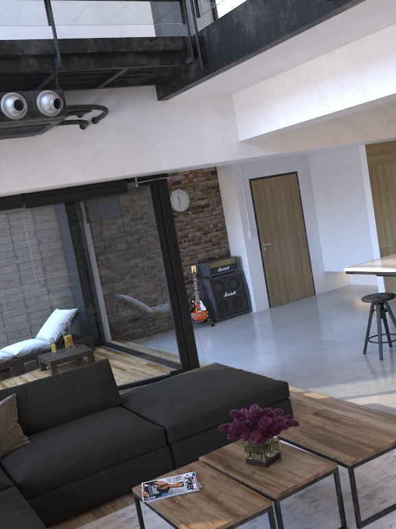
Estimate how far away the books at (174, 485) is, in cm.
303.1
